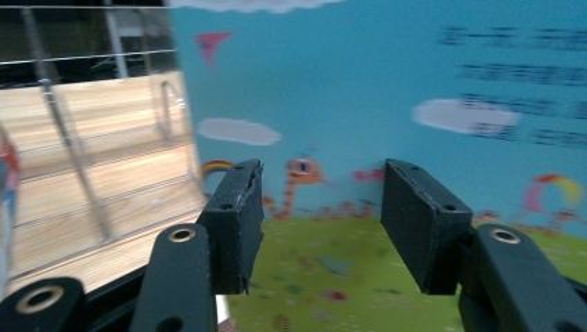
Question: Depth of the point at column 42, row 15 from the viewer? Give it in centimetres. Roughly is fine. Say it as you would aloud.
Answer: twenty-two centimetres

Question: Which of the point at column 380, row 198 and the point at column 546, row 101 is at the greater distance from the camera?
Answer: the point at column 380, row 198

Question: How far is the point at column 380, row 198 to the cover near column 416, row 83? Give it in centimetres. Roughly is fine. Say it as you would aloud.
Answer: four centimetres

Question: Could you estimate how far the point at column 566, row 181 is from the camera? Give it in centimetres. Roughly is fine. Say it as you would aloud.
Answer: nine centimetres

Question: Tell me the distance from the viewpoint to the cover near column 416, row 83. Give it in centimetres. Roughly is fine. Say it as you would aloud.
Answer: nine centimetres

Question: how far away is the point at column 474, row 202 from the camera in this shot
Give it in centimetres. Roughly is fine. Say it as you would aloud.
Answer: nine centimetres

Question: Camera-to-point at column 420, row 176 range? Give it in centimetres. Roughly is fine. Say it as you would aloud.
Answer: eight centimetres

